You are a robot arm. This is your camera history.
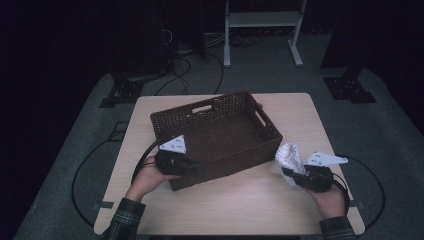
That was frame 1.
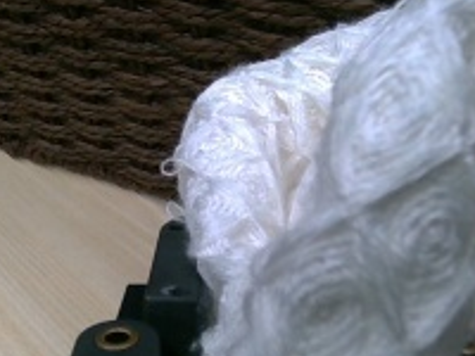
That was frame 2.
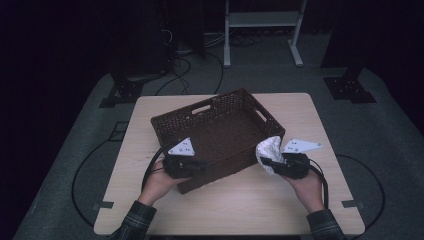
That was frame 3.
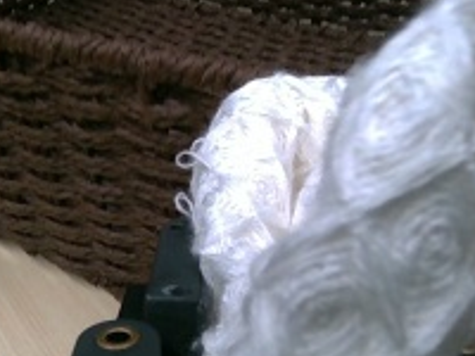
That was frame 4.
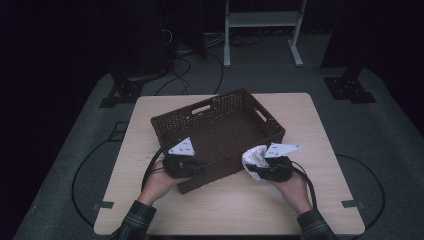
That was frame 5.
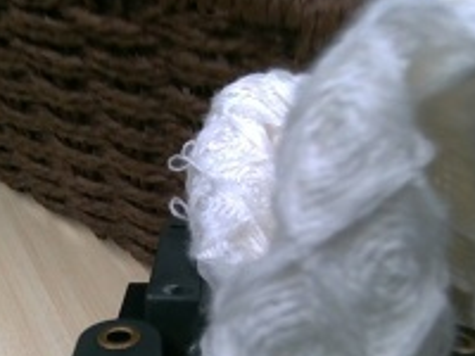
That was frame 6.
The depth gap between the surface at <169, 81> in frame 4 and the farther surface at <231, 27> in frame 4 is 0.25 metres.
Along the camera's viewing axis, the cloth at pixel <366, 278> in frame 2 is 0.06 metres out.
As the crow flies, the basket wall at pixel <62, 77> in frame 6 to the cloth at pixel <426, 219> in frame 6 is 0.12 metres.
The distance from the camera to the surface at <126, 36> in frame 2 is 0.18 metres.
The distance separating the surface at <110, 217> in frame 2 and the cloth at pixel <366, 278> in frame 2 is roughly 0.18 metres.
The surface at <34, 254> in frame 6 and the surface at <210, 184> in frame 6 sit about 0.15 metres from each other.
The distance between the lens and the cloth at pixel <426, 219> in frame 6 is 0.06 metres.
